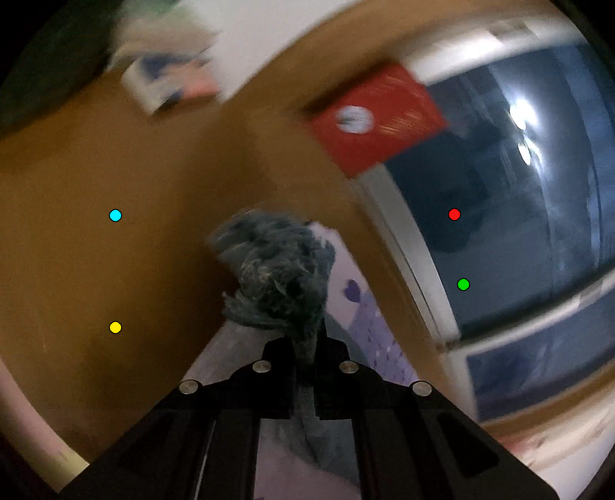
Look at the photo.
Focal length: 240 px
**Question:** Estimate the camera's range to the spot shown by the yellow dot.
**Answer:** The spot shown by the yellow dot sits 11.4 cm from the camera.

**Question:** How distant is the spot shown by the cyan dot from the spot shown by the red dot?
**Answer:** Between the spot shown by the red dot and the spot shown by the cyan dot, the distance is 50.7 cm.

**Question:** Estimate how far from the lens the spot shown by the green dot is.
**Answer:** The spot shown by the green dot lies at roughly 45.1 cm from the camera.

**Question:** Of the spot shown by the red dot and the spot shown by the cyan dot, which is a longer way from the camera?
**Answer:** Of the spot shown by the red dot and the spot shown by the cyan dot, the one with the larger depth is the spot shown by the red dot.

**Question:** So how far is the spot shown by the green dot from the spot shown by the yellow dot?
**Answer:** The segment joining the spot shown by the green dot and the spot shown by the yellow dot has a length of 59.2 cm.

